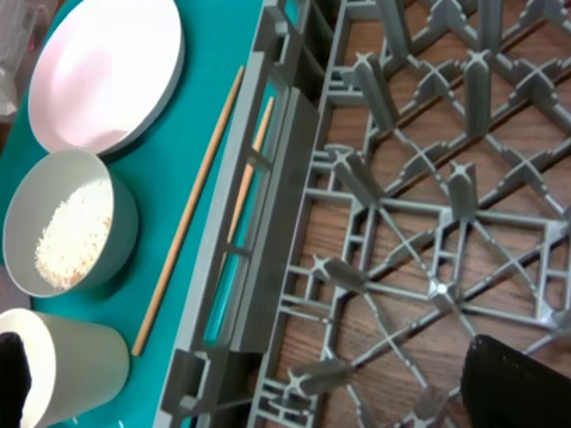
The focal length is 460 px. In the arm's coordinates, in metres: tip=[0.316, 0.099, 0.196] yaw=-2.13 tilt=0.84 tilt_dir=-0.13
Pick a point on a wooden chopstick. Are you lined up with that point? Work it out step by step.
Wooden chopstick: at (192, 201)
Spot straight below the gripper: (380, 346)
Gap right in the picture: about -0.138 m
Gap up in the picture: about 0.105 m
Picture right, in the arm's axes = (cos(yaw), sin(yaw)) = (cos(-2.13), sin(-2.13)) = (-0.531, -0.848)
Picture up, in the arm's axes = (-sin(yaw), cos(yaw)) = (0.848, -0.531)
Move = gap right * picture right + gap up * picture up = -0.138 * (-0.531, -0.848) + 0.105 * (0.848, -0.531) = (0.162, 0.061) m
New position = tip + move = (0.316, 0.099) + (0.162, 0.061) = (0.478, 0.160) m
Length of the move = sqrt(0.162^2 + 0.061^2) = 0.173 m
Lined up (within 0.02 m)? 0.173 >= 0.02, so no
